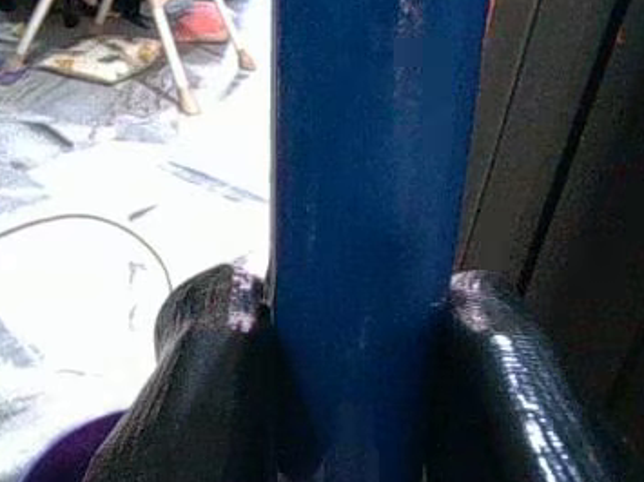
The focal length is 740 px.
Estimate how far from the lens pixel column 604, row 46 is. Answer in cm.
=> 70.8 centimeters
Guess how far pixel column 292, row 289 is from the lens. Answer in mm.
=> 80 millimeters
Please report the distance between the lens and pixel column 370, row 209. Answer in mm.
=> 75 millimeters
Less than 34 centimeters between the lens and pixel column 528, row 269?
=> Nope
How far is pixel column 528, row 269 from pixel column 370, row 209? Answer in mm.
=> 788 millimeters
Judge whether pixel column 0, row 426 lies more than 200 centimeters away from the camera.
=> Nope
